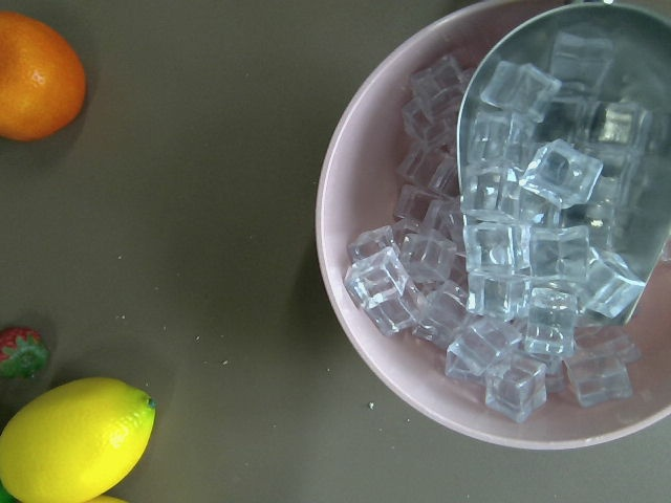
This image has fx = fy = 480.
Looking through the camera, the spot at (x=56, y=301) is about 13 inches away.
The distance between the lens and the spot at (x=241, y=420) is 13 inches.
The segment joining the spot at (x=280, y=455) and the spot at (x=202, y=238) has a length of 6 inches.
The spot at (x=98, y=238) lies at roughly 13 inches from the camera.
Seen from the camera, the spot at (x=284, y=398) lies at a depth of 13 inches.
Comparing the spot at (x=280, y=455) with the spot at (x=491, y=162), the nearer to the camera is the spot at (x=491, y=162).
